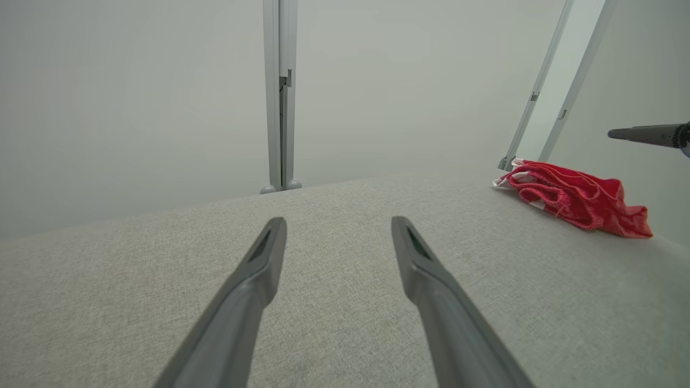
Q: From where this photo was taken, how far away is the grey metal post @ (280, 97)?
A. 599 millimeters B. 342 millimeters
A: A
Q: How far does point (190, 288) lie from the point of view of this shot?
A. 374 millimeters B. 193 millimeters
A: B
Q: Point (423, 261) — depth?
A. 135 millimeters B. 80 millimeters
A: B
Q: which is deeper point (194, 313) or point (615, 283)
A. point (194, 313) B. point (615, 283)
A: B
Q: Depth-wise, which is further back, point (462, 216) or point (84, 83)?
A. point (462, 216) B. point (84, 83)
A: B
